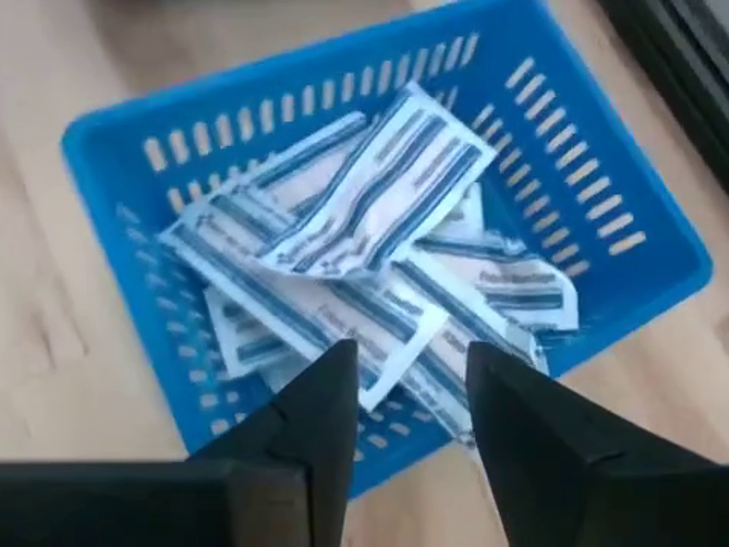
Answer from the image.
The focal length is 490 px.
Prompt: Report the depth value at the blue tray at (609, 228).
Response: 17.1 centimetres.

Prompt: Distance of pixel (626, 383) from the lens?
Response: 19.5 centimetres.

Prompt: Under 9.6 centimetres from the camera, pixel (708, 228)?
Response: No.

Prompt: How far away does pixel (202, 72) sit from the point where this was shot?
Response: 20.3 centimetres.

